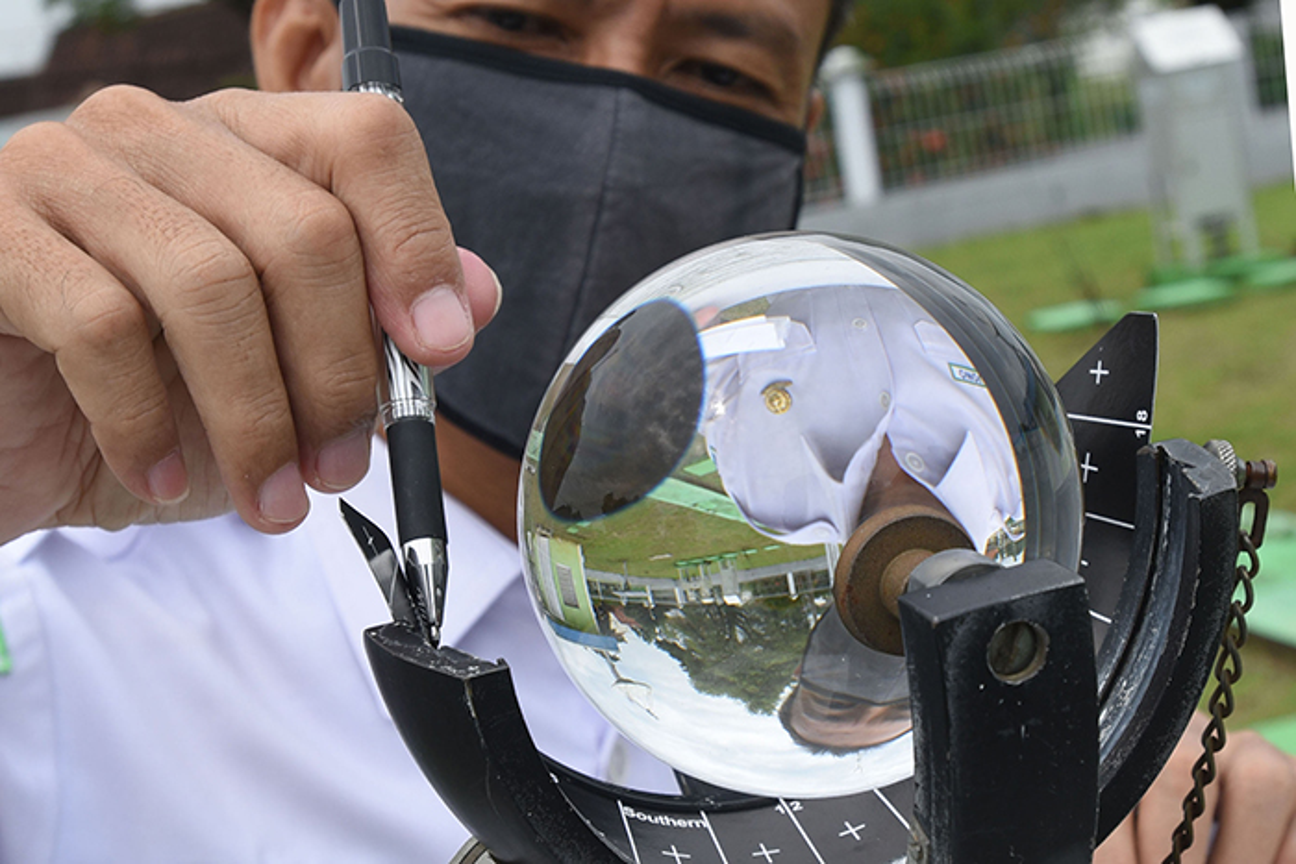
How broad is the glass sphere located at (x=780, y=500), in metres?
0.100 meters.

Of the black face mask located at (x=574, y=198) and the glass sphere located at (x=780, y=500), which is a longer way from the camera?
The black face mask.

